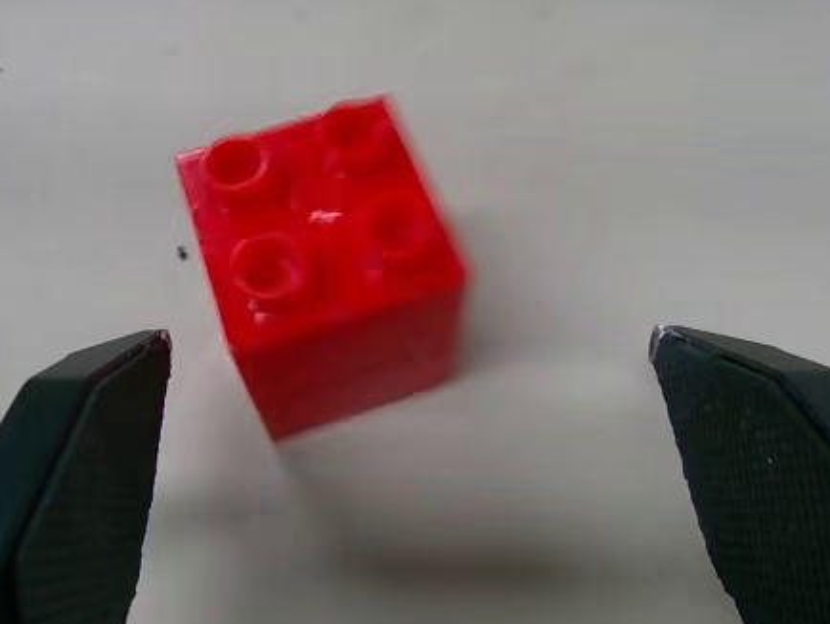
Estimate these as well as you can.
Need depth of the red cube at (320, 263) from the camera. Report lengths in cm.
9.4 cm

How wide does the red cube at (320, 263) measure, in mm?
30 mm

